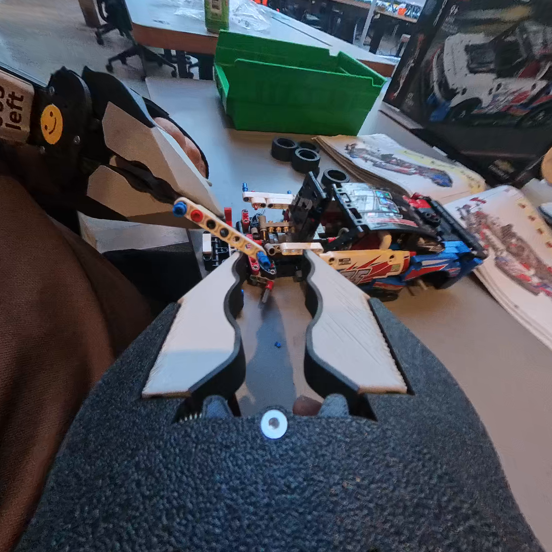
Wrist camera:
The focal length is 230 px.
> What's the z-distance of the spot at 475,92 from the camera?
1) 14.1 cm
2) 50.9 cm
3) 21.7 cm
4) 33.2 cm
2) 50.9 cm
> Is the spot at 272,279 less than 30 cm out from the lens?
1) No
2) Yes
2) Yes
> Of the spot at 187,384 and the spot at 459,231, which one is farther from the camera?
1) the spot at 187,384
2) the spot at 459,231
2) the spot at 459,231
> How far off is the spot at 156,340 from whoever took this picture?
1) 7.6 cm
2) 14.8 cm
1) 7.6 cm
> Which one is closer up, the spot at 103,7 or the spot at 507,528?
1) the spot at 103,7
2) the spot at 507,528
2) the spot at 507,528
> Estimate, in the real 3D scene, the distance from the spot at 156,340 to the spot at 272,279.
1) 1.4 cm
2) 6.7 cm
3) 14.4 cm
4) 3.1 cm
3) 14.4 cm
